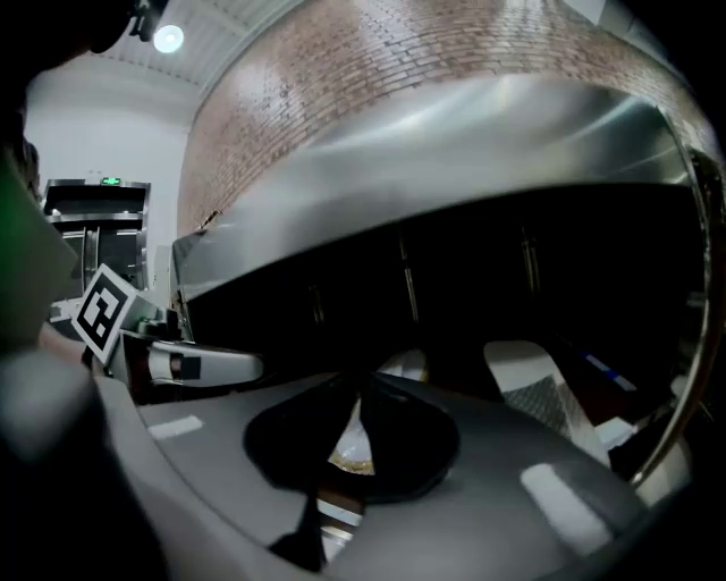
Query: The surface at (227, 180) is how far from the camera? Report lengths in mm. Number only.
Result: 1074
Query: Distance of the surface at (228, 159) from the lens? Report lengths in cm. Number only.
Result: 106.4
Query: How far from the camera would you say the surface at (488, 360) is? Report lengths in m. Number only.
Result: 0.241
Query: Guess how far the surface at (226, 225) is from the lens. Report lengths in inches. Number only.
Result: 5.7
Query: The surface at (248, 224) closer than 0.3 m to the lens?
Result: yes
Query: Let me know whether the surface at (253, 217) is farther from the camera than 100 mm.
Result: yes
